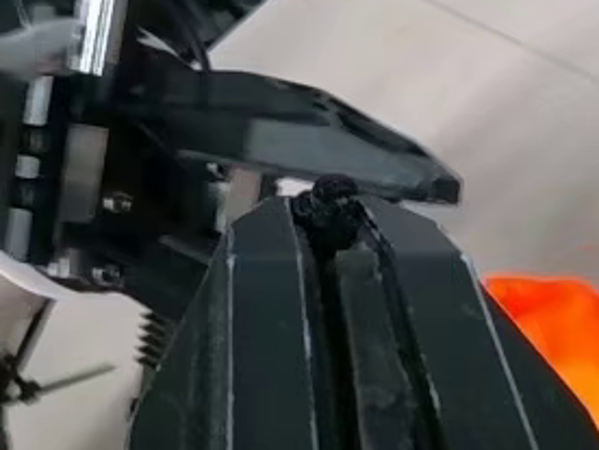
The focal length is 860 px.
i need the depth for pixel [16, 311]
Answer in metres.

~0.296 metres.

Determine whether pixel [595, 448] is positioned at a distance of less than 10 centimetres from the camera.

Yes.

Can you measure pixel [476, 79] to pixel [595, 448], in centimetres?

~43.9 centimetres.

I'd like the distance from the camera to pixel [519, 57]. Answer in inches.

~18.8 inches.

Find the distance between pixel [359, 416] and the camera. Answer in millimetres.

~66 millimetres.

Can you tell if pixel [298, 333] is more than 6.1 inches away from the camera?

No.

